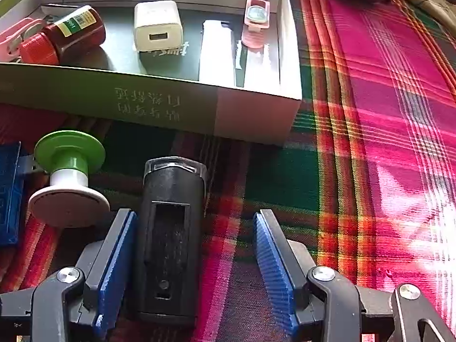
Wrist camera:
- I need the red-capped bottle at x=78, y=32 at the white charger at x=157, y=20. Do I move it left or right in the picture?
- Right
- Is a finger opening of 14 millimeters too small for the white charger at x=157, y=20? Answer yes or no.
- Yes
